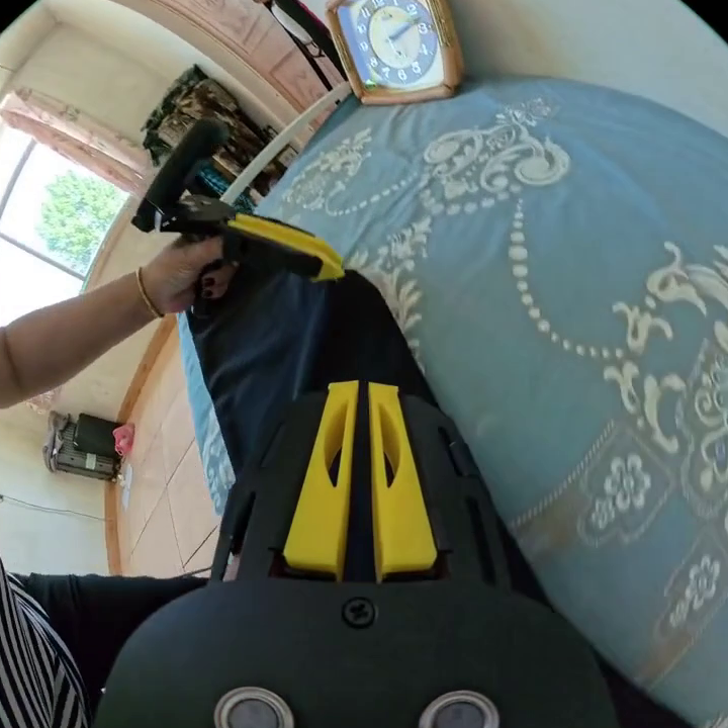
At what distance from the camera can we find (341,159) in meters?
0.42

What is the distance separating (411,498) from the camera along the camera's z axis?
69 mm

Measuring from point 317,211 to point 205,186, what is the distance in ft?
4.96

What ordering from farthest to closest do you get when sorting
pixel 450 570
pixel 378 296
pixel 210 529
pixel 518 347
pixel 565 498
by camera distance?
1. pixel 210 529
2. pixel 378 296
3. pixel 518 347
4. pixel 565 498
5. pixel 450 570

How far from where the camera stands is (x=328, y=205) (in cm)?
37.0

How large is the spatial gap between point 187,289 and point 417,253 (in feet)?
0.73

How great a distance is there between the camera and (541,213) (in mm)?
188

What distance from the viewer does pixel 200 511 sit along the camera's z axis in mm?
952

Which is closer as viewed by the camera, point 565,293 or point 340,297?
point 565,293

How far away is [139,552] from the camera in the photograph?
126.1 centimetres

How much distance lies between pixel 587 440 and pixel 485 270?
0.454 ft

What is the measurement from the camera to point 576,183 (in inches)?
6.96

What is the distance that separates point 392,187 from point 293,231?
0.511 feet

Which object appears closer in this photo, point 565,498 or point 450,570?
point 450,570

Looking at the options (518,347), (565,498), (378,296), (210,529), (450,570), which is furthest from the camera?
(210,529)

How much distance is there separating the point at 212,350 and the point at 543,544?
0.40m

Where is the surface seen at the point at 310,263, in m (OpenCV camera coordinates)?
(-0.042, -0.080, 0.217)

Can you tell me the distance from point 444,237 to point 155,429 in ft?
6.55

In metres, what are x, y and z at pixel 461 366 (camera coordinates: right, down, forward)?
(0.065, 0.001, 0.184)

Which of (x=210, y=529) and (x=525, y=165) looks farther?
(x=210, y=529)

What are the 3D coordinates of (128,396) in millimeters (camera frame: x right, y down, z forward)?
(-2082, 236, 1980)

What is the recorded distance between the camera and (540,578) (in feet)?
0.35

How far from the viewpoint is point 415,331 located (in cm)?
21.5
